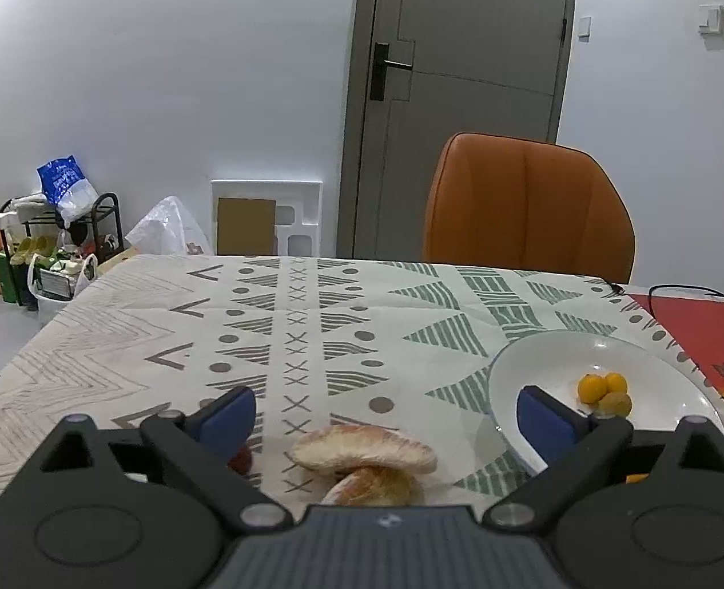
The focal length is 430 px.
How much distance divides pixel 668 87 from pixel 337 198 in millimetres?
1301

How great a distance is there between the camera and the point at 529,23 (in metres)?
1.388

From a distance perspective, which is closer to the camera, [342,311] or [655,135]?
[342,311]

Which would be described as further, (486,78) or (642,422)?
(486,78)

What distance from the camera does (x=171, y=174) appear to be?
162.6cm

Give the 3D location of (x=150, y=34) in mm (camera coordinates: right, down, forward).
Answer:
(-887, -1053, 1344)

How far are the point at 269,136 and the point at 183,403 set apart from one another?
1497 mm

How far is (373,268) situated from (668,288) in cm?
49.3

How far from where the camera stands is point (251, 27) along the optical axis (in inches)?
54.25

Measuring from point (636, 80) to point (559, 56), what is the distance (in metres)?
0.516

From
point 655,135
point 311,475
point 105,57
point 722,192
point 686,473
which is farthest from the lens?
point 105,57

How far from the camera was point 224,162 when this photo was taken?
162.4 cm

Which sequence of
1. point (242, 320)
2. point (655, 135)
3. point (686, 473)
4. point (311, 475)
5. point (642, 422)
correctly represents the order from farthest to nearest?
1. point (655, 135)
2. point (242, 320)
3. point (642, 422)
4. point (311, 475)
5. point (686, 473)

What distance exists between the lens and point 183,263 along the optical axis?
515 mm

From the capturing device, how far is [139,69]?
141.0 centimetres

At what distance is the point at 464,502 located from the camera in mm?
238

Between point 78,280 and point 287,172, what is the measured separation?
944 millimetres

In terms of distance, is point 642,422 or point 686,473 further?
point 642,422

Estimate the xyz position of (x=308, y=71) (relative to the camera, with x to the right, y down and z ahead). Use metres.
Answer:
(-0.217, -0.858, 1.477)

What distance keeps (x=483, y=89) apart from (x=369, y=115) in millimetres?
478

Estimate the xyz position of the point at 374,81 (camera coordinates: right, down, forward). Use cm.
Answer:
(4.1, -82.2, 150.4)

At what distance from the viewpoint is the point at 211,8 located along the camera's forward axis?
4.343 ft

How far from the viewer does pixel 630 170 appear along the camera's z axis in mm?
1140
